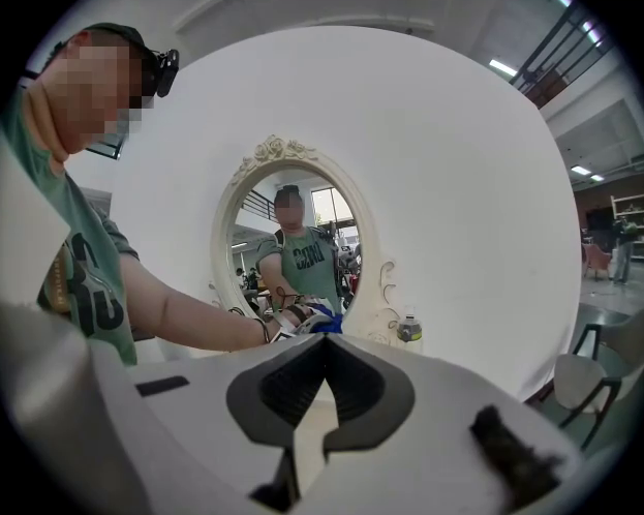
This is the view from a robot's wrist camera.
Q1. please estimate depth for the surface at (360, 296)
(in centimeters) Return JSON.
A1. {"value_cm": 40.2}

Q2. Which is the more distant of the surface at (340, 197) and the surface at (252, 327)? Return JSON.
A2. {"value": "surface at (340, 197)"}

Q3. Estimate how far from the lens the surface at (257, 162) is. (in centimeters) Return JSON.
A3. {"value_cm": 43.3}

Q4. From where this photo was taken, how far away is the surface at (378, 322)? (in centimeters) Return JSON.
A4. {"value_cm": 40.4}

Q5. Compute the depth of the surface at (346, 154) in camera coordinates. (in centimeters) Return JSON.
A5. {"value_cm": 38.9}

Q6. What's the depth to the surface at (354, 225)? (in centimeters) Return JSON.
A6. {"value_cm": 40.4}

